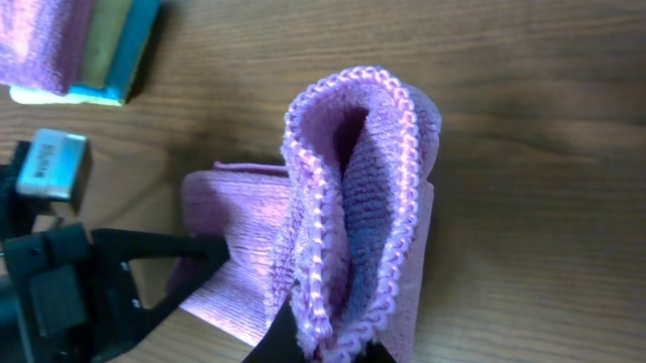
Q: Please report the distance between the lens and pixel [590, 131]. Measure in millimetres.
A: 175 millimetres
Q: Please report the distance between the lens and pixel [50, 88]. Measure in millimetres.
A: 256 millimetres
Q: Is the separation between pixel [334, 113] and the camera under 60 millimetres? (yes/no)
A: no
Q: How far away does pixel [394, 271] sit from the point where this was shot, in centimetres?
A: 7.2 centimetres
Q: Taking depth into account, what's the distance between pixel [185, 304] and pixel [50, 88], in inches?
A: 7.9 inches
